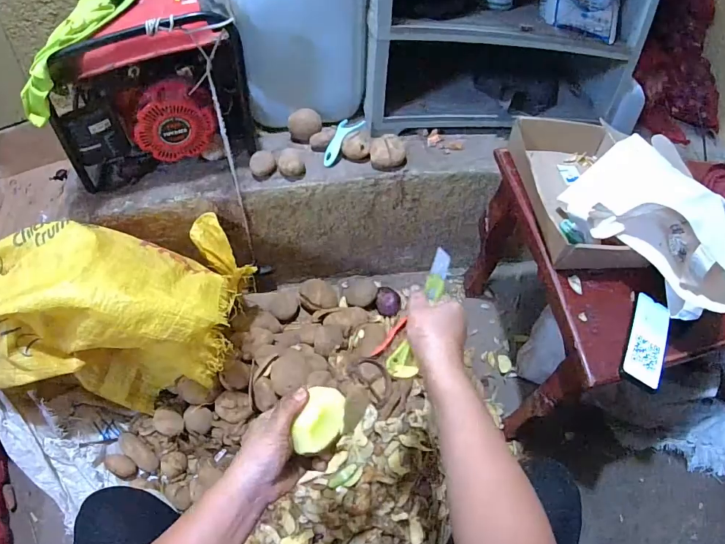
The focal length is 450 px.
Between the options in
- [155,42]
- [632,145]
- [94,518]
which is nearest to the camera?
[94,518]

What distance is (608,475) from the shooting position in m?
0.84

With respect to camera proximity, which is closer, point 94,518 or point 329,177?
point 94,518

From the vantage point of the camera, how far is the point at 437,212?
946 millimetres

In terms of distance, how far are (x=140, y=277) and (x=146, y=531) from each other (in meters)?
0.39

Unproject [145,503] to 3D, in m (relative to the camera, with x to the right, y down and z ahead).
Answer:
(-0.244, 0.267, 0.423)

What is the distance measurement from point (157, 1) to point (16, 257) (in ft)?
1.76

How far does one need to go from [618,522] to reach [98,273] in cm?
114.1

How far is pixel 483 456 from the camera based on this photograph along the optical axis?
0.36m

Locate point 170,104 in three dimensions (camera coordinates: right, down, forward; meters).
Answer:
(-0.329, -0.299, 0.699)

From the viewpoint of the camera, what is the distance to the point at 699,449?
853 mm

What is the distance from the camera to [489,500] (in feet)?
1.09

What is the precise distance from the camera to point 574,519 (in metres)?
0.79

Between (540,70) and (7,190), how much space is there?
4.897 ft

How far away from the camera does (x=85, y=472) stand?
0.70 m

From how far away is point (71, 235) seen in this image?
63.9cm

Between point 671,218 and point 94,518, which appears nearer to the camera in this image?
point 94,518

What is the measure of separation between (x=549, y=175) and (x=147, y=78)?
29.11 inches

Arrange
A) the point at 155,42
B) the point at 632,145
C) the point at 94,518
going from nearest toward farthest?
1. the point at 94,518
2. the point at 155,42
3. the point at 632,145

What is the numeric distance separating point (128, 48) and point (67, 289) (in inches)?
15.36

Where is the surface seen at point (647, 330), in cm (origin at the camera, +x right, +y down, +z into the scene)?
(43.5, 8.1, 57.7)

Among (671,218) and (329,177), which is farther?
(329,177)

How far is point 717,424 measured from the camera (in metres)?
0.87
